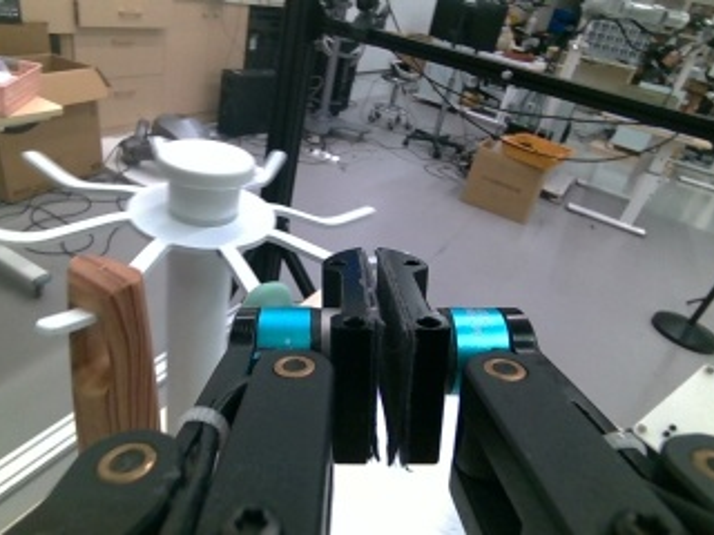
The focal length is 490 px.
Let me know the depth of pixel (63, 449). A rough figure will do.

1.1 m

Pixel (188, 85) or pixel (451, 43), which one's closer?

pixel (188, 85)

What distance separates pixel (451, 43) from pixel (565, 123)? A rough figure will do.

1.1 m

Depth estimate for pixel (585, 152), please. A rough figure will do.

4.4 m

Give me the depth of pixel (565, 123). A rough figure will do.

3.8 m

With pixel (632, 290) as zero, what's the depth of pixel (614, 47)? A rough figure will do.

1.6 m

